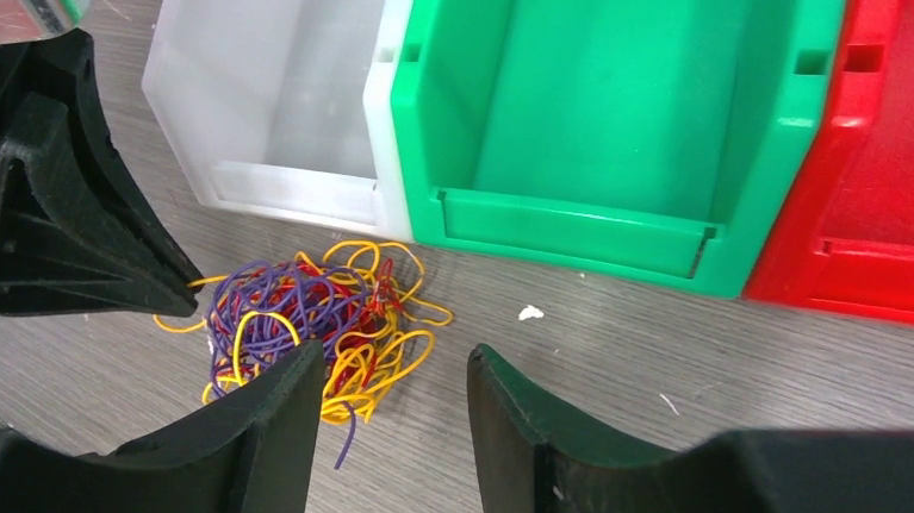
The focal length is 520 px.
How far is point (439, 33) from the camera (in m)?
0.175
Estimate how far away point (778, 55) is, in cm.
14.1
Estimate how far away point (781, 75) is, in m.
0.135
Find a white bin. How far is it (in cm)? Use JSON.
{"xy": [266, 70], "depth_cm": 27.5}
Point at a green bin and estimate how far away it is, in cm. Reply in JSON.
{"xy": [607, 119], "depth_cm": 22.1}
